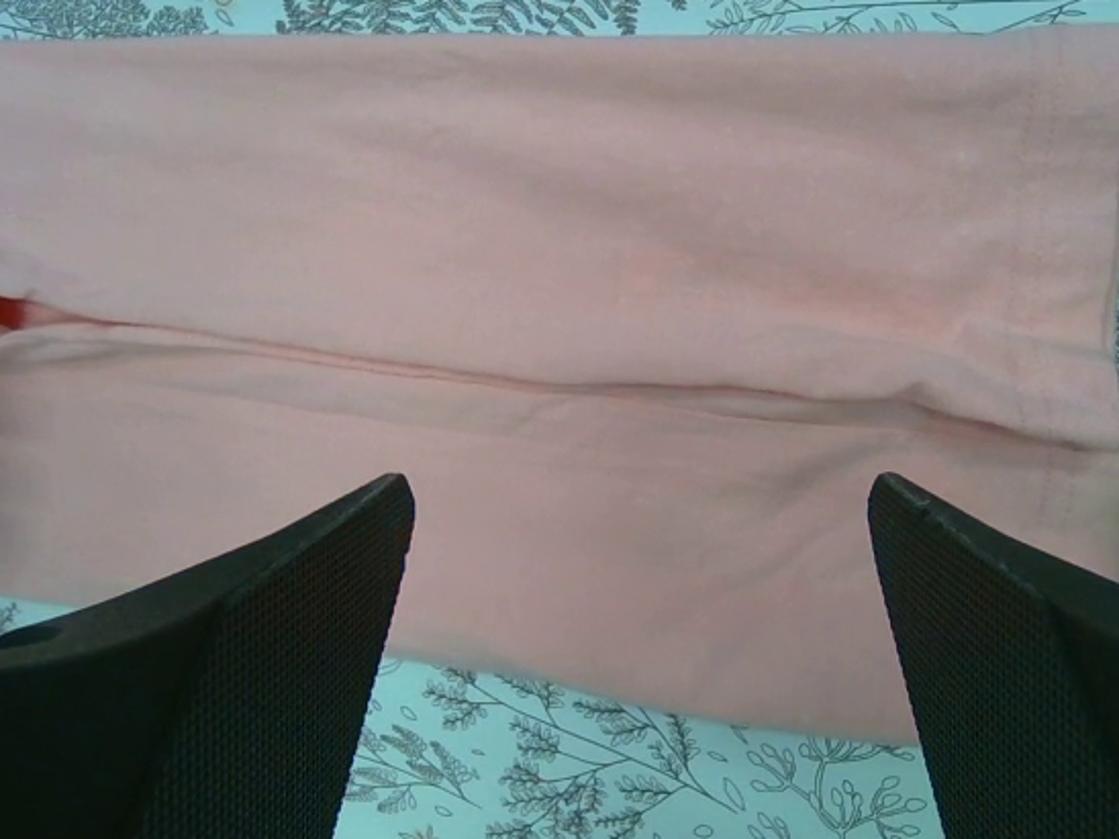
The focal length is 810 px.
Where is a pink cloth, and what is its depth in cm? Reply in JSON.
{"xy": [642, 297], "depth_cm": 25.9}
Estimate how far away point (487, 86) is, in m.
0.27
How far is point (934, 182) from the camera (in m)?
0.23
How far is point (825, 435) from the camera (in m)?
0.25
